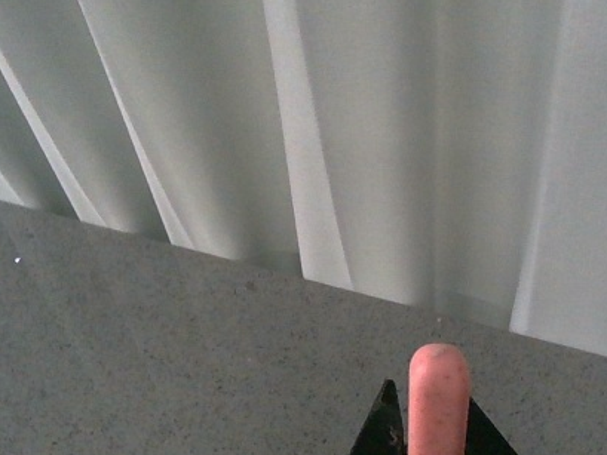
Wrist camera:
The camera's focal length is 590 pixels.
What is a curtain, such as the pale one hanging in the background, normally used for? A curtain is normally used to block or soften light and to provide privacy.
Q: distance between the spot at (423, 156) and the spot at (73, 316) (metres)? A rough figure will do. ~0.34 metres
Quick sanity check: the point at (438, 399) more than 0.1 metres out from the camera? No
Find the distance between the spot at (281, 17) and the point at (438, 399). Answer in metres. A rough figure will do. ~0.33 metres
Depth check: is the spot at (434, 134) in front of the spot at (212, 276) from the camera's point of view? Yes
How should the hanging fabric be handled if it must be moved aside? Gently, without pulling or snagging it.
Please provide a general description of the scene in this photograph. A grey, speckled flat surface fills the lower part of the view, and pale fabric hangs in folds behind it. At the bottom edge, a pink, round-tipped object stands in front of dark, pointed shapes, which may be part of the gripper.
